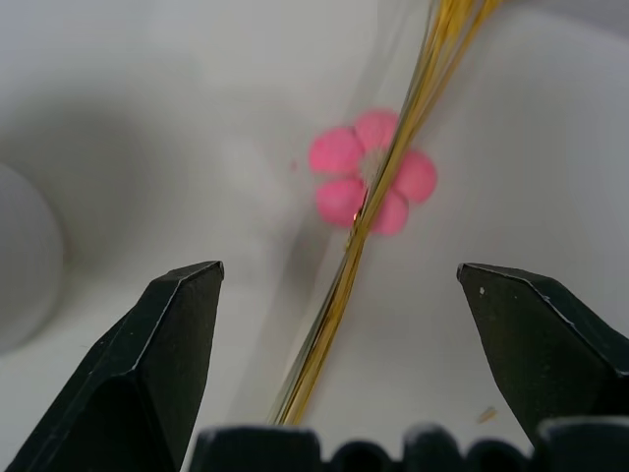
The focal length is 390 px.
What distance separates the pink blossom at (340, 201) from the camera (inches)?
Along the camera's viewing axis, the pink blossom at (340, 201) is 5.7 in out.

7.7 in — is point (208, 237) closer than that to the camera?
yep

how about point (281, 95), is it farther than 9 in from the camera
nope

Depth of point (140, 101) from the viewer (inches)?
The range from the camera to point (140, 101) is 5.7 in.

Which is nearer in depth, point (290, 147) or point (577, 353)?
Of point (290, 147) and point (577, 353), nearest the camera position is point (577, 353).

Tell me the distance from the viewpoint to point (295, 350). Use inches.
Looking through the camera, point (295, 350) is about 5.6 in away.

Camera distance of point (284, 327) (inches)?
The image puts point (284, 327) at a depth of 5.6 in.

